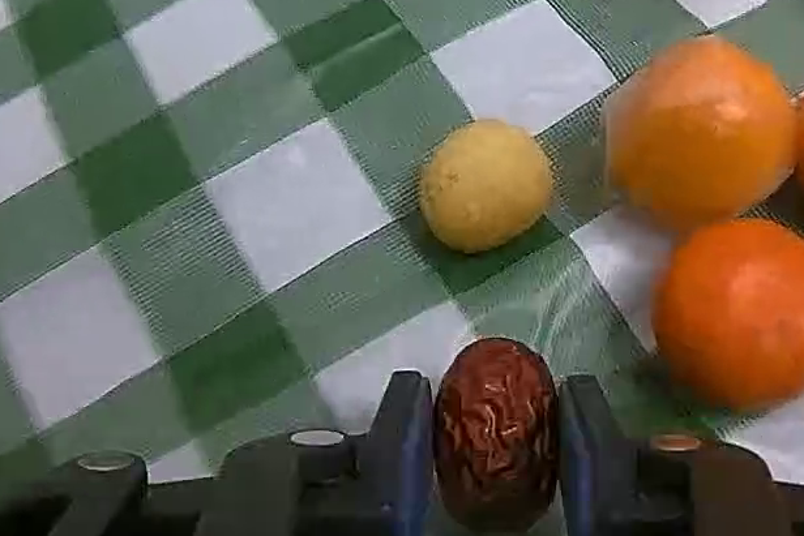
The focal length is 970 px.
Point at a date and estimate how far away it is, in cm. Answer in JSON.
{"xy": [499, 451], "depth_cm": 13.2}
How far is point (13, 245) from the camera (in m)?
0.212
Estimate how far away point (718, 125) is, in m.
0.187
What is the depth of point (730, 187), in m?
0.187
